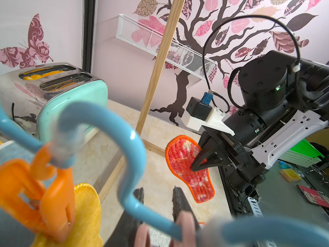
distance from fingertips to the red mottled insole at pixel (x=198, y=183) in centimeters? Round it.
24 cm from the fingertips.

